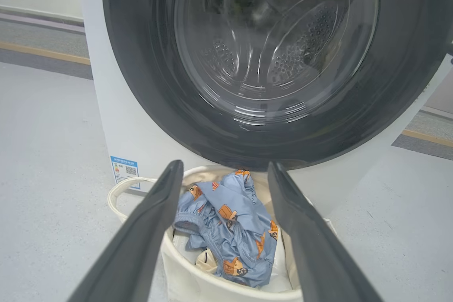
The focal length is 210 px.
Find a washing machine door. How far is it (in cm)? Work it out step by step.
Position in the image: (151, 79)
Edges: (126, 81), (428, 81)
Size in pixels = 428 - 126 = 302 px
Physical size ≈ 48.1 cm
Distance = focal length * physical size / size in pixels = 210 * 48.1 / 302 = 33.4 cm
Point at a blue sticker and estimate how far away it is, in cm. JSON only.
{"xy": [124, 169], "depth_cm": 56.4}
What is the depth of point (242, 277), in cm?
35.8
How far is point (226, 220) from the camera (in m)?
0.40
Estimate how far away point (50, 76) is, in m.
1.10
